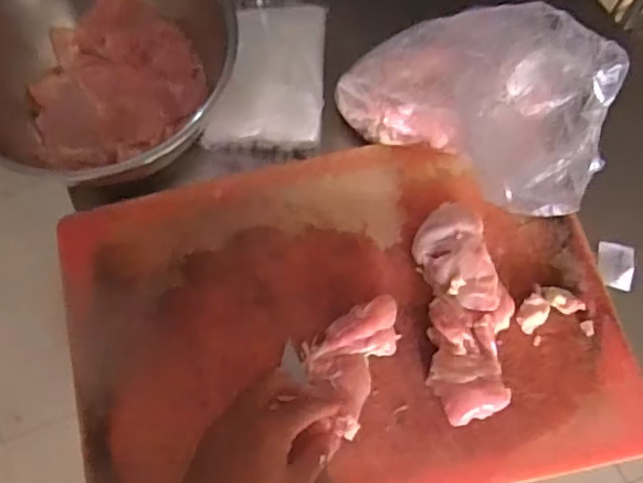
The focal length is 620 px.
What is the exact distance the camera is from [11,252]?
1.372 metres

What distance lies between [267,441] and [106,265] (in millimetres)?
235

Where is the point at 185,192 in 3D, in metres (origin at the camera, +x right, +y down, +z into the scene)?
(-0.132, -0.047, 0.597)

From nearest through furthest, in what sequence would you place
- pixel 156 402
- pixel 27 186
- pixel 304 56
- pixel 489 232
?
pixel 156 402, pixel 489 232, pixel 304 56, pixel 27 186

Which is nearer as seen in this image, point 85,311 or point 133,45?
point 85,311

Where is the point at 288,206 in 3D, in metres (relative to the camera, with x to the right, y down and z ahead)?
(-0.031, -0.032, 0.584)

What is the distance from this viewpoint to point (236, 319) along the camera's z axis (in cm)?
54.4

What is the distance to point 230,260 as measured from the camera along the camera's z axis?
0.567 metres

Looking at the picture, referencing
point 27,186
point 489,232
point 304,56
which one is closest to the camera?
point 489,232

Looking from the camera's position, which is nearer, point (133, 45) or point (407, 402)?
point (407, 402)

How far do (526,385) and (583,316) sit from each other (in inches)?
3.27

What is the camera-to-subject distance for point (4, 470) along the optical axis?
1.301 metres

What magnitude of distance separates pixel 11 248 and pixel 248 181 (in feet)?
3.301

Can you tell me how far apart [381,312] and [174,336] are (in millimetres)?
182

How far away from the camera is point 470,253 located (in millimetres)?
540

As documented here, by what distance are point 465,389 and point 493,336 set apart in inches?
1.98

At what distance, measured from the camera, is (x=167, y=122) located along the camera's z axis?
63.6 centimetres

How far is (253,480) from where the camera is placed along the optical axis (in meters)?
0.418

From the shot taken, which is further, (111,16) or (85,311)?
(111,16)

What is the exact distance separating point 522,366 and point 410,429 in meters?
0.109

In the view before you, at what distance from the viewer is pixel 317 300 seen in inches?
21.69

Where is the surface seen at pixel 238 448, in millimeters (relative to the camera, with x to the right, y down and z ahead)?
(-59, 147, 431)

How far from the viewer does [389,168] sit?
2.005ft
